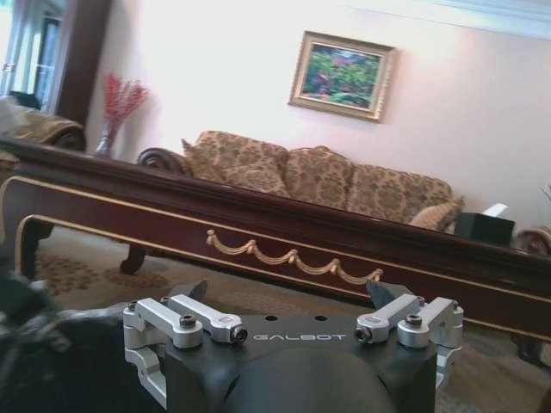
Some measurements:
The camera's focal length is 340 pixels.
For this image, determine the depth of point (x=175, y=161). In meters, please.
about 2.1m
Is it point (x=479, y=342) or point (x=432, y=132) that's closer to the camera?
point (x=479, y=342)
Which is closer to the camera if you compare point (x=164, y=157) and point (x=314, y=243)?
point (x=314, y=243)
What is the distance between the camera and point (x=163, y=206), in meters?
about 0.9m
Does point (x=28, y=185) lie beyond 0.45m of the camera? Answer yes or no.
yes
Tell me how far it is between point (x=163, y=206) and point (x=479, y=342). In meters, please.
about 1.8m
